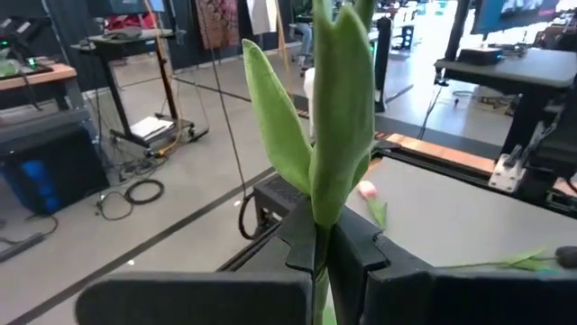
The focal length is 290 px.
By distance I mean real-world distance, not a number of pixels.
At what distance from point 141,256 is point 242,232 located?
22.90 inches

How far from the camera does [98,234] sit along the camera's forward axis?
1764mm

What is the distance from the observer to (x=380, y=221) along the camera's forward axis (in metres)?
0.61

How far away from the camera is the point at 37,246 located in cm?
168.4

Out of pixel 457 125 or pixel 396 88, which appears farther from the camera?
pixel 396 88

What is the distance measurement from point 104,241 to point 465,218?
186.6 cm

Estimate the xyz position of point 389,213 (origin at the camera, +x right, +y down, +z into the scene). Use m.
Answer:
(0.217, 0.106, 0.644)

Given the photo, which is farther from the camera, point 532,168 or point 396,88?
point 396,88

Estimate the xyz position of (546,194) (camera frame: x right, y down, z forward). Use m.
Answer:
(0.551, 0.062, 0.622)

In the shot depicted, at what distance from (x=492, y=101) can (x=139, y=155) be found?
3759 mm

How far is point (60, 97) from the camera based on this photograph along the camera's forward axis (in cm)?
213.1

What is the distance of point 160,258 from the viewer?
1596 mm

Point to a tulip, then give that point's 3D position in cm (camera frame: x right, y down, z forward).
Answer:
(335, 117), at (1.1, -1.2, 7.2)

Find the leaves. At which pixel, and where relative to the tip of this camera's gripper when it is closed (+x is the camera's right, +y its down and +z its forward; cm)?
[339,135], offset (0.2, -2.7, -3.6)

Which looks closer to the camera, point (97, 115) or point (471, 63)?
point (471, 63)

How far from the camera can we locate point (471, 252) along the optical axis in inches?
21.46

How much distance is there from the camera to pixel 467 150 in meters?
2.46

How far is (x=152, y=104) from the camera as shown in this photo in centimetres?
331.8

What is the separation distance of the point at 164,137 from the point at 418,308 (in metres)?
2.84
